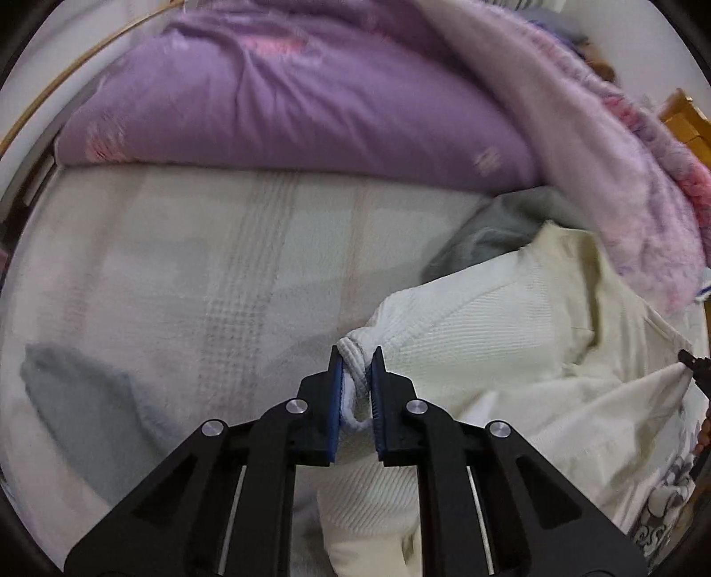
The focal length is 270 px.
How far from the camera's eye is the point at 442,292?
0.511 ft

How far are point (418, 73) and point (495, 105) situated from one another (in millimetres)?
103

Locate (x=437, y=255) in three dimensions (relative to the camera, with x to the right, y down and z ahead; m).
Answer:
(0.079, -0.031, 0.261)

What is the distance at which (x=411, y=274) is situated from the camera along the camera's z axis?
251 mm

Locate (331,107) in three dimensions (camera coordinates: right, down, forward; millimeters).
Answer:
(-27, -184, 234)

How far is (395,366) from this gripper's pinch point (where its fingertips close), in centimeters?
2.4

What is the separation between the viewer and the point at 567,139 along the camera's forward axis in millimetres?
209

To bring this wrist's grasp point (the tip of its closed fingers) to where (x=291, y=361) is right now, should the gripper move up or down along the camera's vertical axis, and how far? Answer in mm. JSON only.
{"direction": "down", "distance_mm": 27}

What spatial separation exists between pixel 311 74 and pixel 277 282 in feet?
0.797

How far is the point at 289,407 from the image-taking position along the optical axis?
0.259ft

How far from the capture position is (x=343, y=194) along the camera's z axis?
0.278m

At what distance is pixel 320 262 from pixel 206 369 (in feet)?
0.468

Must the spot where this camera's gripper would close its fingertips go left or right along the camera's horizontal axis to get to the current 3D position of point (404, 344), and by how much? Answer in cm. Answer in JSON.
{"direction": "right", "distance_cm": 2.5}

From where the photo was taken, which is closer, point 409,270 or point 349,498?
point 349,498

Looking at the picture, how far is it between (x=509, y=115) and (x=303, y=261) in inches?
11.11

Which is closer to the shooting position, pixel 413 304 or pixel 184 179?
pixel 413 304

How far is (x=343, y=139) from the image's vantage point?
0.791ft

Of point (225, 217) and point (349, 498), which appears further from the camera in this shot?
point (225, 217)

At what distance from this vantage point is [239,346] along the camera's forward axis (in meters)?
0.213

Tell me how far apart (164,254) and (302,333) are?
0.568ft

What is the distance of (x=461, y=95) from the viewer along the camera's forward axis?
9.72 inches

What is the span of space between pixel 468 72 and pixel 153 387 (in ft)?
1.575

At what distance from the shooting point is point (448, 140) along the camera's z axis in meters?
0.246

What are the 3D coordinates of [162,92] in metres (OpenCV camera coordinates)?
(-0.256, -0.255, 0.215)

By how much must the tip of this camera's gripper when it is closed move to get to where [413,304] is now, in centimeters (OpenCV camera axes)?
(3.2, -2.5, 2.0)
